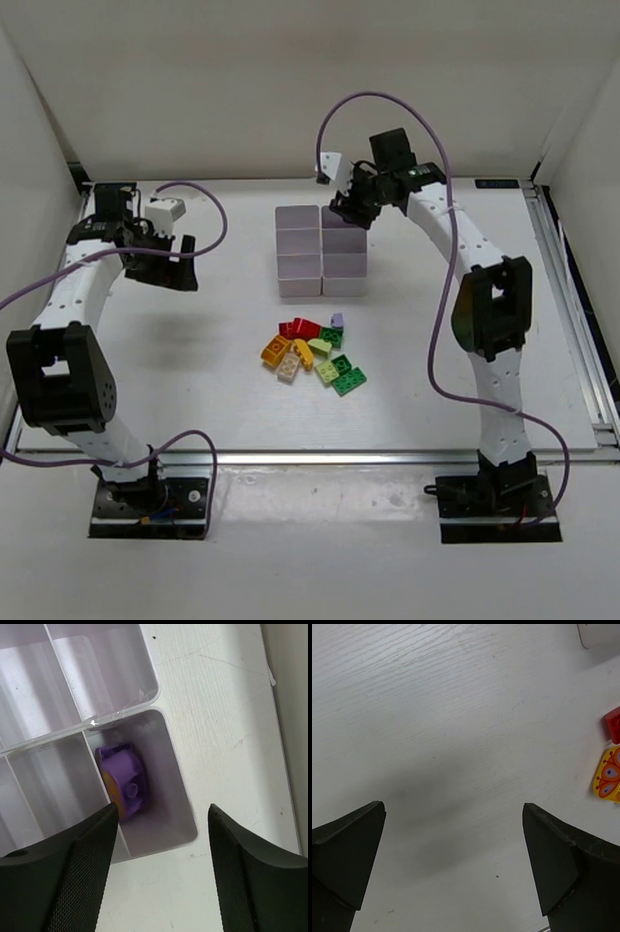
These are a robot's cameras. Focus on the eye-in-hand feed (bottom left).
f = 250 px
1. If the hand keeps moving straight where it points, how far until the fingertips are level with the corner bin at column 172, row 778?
Roughly 3.2 centimetres
